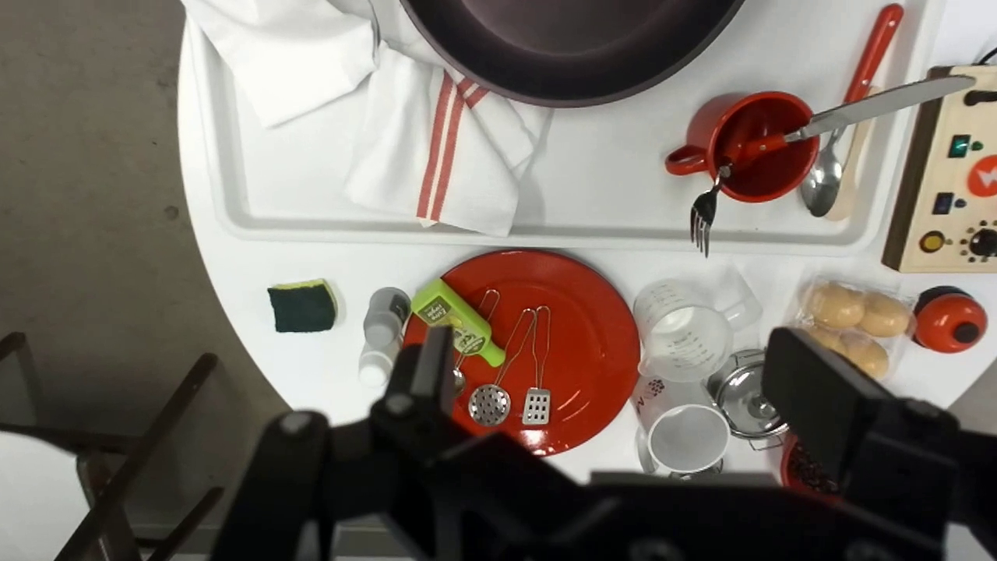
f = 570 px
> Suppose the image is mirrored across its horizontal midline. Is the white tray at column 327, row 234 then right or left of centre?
left
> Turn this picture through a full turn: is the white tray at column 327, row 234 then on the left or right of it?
left
